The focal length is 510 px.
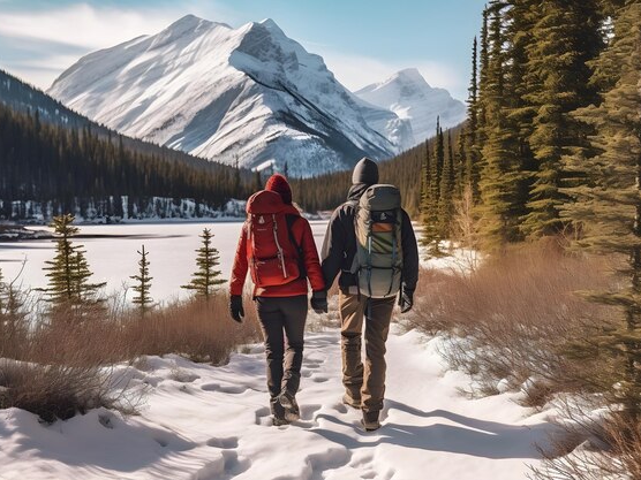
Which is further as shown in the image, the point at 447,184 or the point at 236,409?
the point at 447,184

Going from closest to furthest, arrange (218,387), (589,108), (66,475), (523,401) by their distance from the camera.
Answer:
(66,475)
(589,108)
(523,401)
(218,387)

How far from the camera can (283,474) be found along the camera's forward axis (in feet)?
12.7

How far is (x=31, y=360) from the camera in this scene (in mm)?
4668

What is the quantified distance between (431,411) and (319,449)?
150 cm

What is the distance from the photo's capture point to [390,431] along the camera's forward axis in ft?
15.7

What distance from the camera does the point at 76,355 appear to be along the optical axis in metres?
4.74

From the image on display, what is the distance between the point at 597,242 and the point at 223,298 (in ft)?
36.0

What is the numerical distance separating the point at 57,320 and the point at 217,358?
223cm

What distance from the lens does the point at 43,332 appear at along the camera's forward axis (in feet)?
17.8

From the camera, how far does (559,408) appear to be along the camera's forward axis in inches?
176

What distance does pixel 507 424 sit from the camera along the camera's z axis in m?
4.61

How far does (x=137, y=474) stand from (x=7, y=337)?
2.29 meters

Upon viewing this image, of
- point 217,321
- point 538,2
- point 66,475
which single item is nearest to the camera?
point 66,475

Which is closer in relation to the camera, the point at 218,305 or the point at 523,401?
the point at 523,401

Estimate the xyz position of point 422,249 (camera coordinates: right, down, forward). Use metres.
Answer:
(7.63, 0.69, 38.13)

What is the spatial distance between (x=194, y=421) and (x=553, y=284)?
5.87m

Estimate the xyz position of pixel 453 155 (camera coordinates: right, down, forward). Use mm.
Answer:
(11333, -7158, 43428)

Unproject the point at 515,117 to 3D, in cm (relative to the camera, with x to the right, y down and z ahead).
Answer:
(675, -422, 1764)

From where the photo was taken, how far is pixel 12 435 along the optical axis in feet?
12.0

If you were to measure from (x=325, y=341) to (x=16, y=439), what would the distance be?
6097 mm

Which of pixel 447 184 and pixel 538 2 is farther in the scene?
pixel 447 184

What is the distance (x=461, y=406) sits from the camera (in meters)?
5.30
